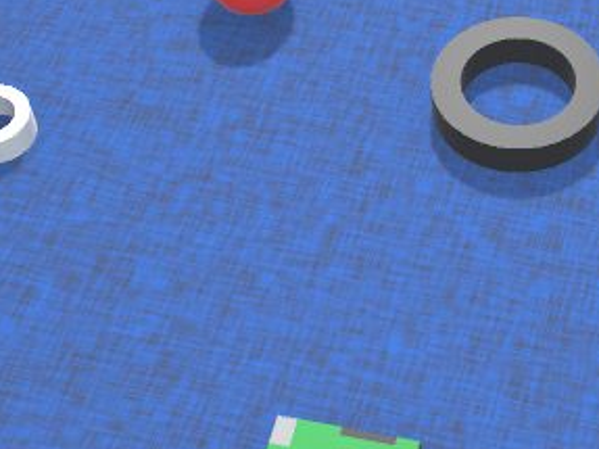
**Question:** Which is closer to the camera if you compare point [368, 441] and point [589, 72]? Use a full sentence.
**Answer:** Between point [589, 72] and point [368, 441], the nearer to the camera turns out to be point [368, 441].

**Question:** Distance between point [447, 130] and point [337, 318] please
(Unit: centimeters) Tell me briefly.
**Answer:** The estimated distance from point [337, 318] to point [447, 130] is 15.2cm.

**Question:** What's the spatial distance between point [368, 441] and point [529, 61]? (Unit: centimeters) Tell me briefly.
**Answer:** A string stretched from point [368, 441] to point [529, 61] would measure 32.2cm.

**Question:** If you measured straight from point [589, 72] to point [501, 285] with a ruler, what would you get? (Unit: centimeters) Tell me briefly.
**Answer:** The Euclidean distance from point [589, 72] to point [501, 285] measures 16.6cm.

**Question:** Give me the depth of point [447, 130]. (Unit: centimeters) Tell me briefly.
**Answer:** The z-distance from the camera to point [447, 130] is 100.2cm.

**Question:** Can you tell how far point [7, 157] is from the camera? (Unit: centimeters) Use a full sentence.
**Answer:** From the look of it, point [7, 157] is 104.0cm from the camera.

